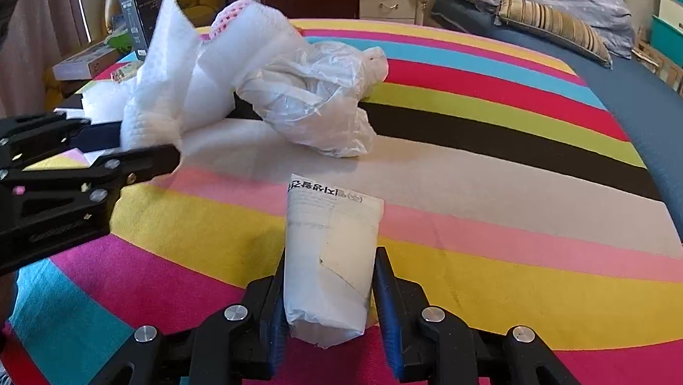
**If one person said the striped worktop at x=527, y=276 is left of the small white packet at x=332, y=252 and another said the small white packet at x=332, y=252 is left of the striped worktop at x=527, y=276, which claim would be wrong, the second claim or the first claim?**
the first claim

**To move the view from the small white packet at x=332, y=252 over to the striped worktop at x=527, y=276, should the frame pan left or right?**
right

